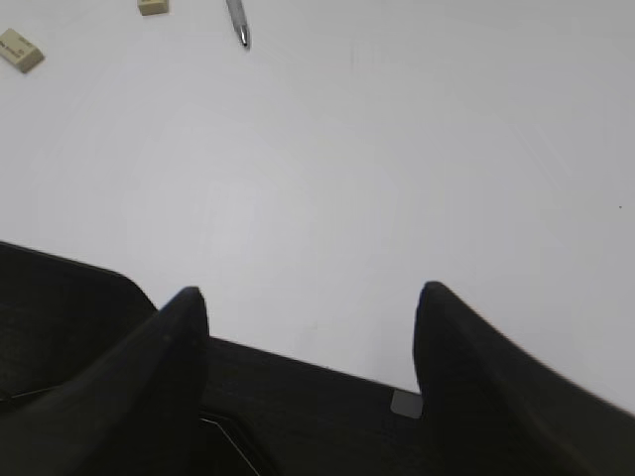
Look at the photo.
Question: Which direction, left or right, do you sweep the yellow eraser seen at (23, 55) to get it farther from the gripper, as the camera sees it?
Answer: left

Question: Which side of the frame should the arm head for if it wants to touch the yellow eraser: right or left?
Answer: left

